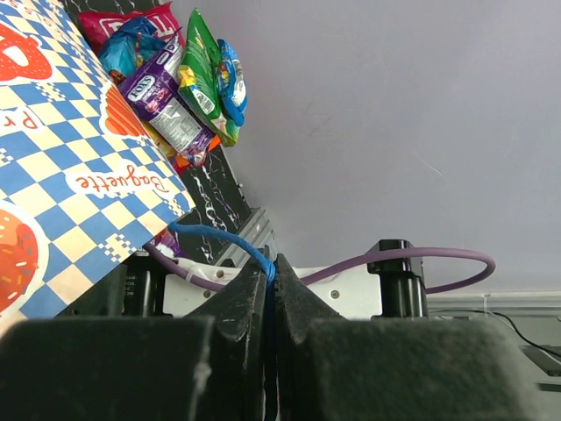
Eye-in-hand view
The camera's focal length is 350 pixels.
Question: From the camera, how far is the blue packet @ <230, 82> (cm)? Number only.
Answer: 48.7

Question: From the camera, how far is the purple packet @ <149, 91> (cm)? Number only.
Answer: 43.4

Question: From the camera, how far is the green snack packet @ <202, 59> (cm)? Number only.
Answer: 47.2

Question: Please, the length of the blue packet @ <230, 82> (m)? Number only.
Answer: 0.125

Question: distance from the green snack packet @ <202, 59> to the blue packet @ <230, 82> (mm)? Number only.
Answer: 50

